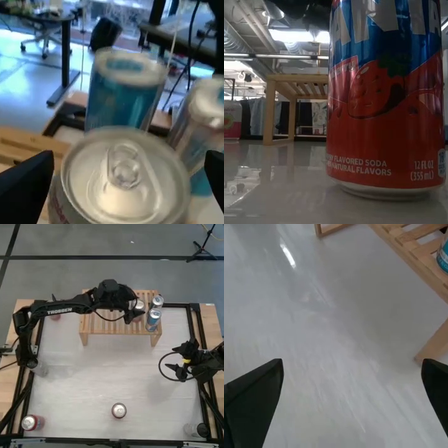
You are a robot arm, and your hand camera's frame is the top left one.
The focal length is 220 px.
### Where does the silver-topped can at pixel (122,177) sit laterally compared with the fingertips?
left: 0.4 cm

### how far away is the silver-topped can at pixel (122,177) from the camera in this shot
8.8 cm

